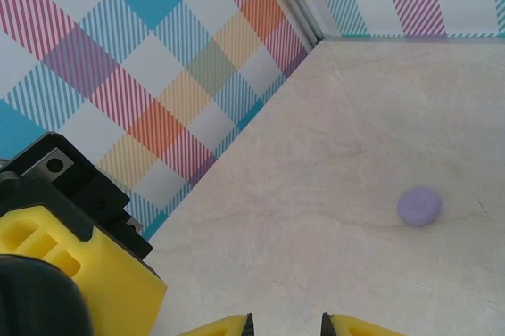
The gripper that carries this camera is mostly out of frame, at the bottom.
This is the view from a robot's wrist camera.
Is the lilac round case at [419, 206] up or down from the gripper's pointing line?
Down
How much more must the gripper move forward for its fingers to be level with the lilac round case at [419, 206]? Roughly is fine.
30 cm
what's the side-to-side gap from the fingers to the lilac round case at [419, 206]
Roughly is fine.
Right: 16 cm
